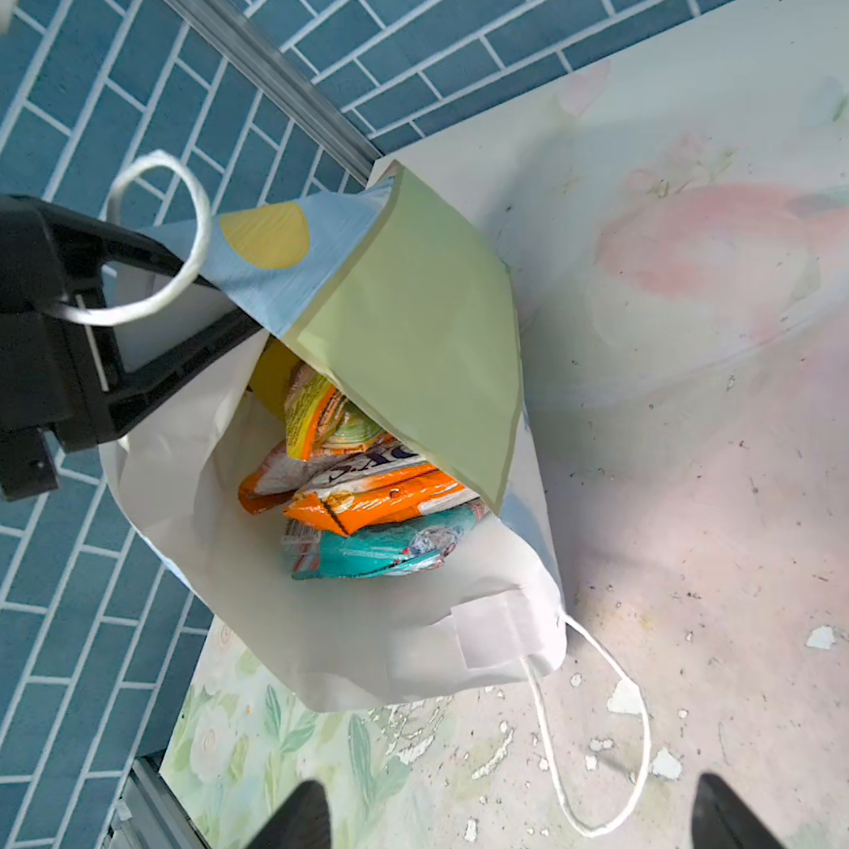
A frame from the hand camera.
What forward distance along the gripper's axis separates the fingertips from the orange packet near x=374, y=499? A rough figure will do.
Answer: The orange packet near x=374, y=499 is 20 centimetres ahead.
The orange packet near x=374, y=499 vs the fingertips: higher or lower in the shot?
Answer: The orange packet near x=374, y=499 is higher in the shot.
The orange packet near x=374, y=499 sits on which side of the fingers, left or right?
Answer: Left, as far as I can tell.
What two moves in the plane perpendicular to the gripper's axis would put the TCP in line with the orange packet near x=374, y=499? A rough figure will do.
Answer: Move the gripper 6 centimetres left and 5 centimetres down.
